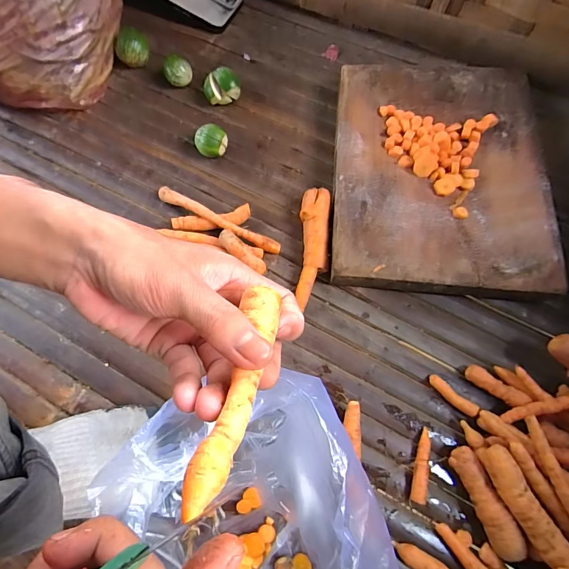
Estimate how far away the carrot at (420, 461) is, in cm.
35.7
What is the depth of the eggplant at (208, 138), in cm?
46.6
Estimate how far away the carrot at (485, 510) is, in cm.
33.6
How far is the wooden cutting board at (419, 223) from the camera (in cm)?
43.8
